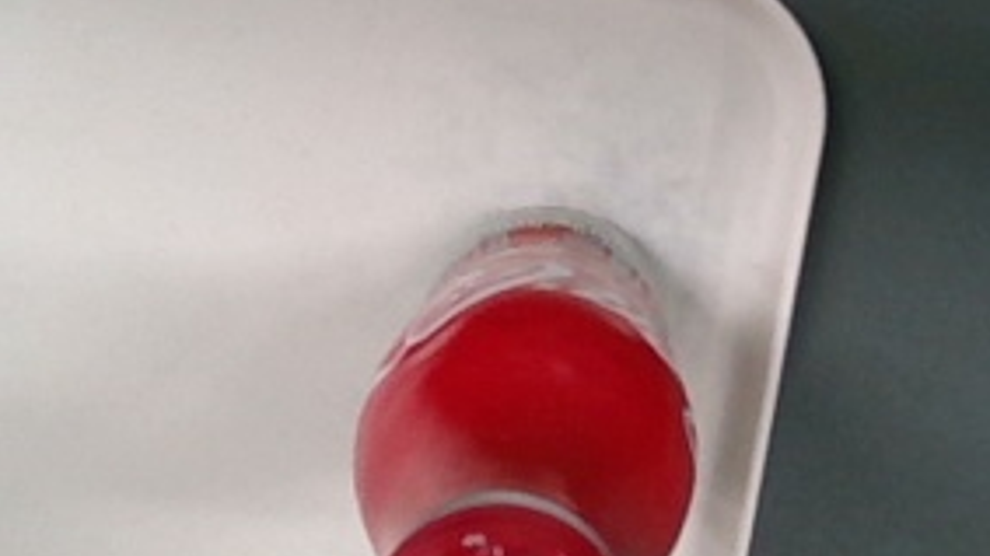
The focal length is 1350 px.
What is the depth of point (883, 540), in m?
0.317
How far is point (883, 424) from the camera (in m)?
0.316
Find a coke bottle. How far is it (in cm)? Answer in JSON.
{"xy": [529, 438], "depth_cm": 16.4}
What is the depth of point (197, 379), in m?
0.314
